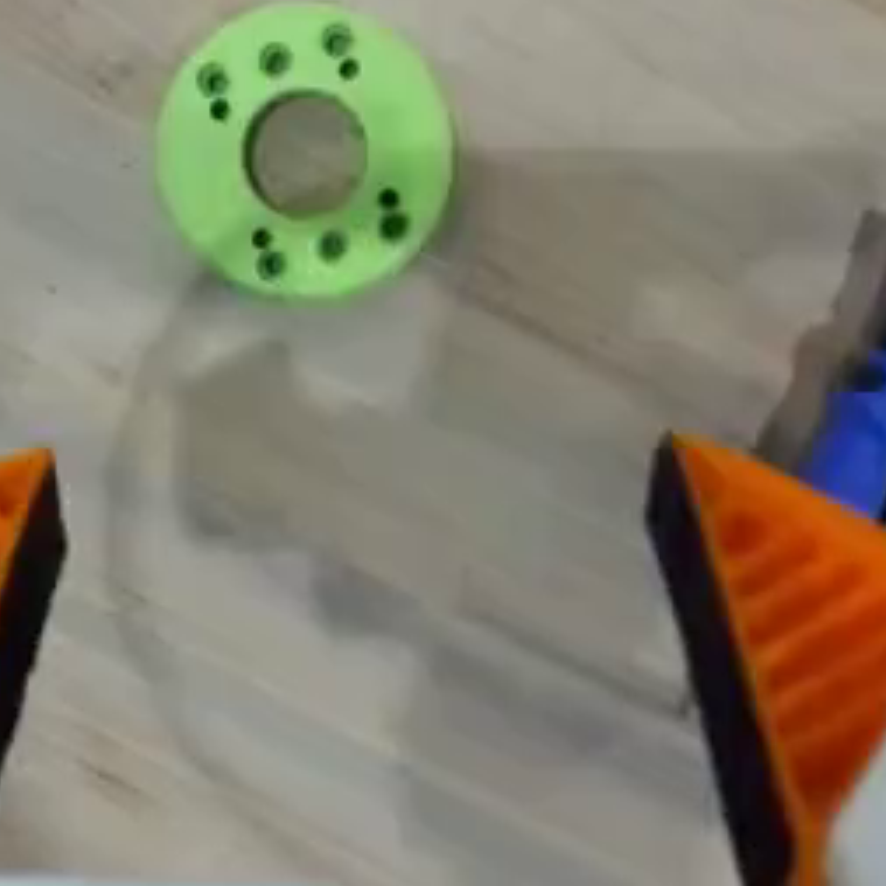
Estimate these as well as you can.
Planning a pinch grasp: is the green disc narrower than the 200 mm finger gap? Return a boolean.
true
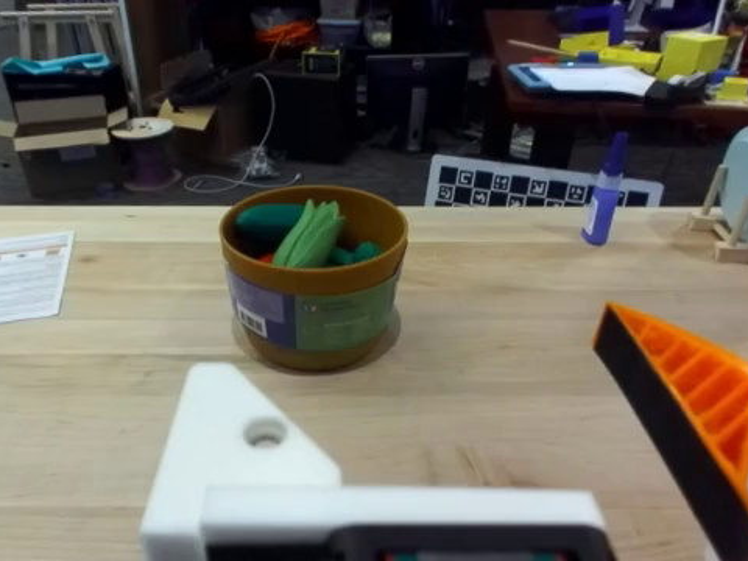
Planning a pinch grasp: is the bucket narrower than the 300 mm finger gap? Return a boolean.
true
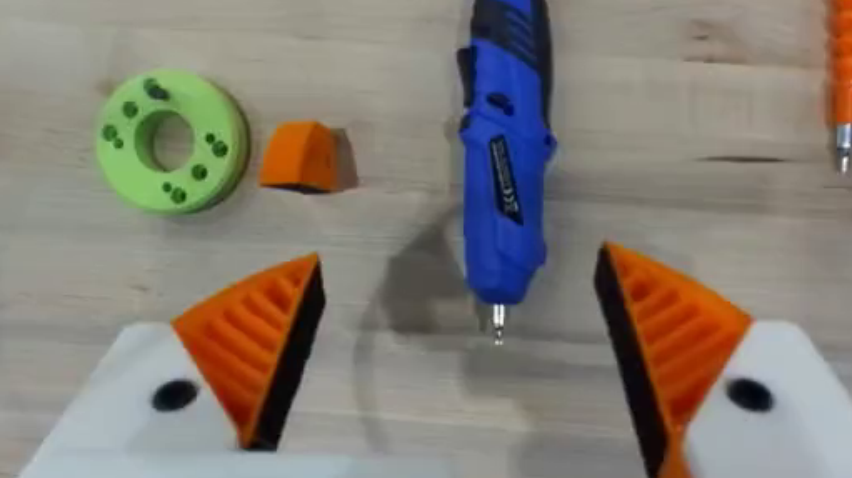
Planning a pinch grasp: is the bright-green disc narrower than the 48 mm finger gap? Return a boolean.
false
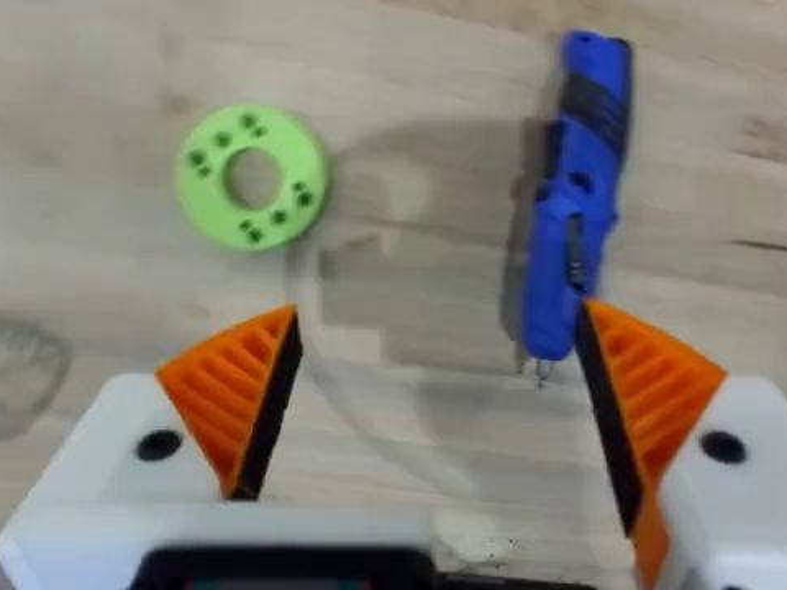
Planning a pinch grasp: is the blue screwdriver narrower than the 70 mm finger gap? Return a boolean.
true
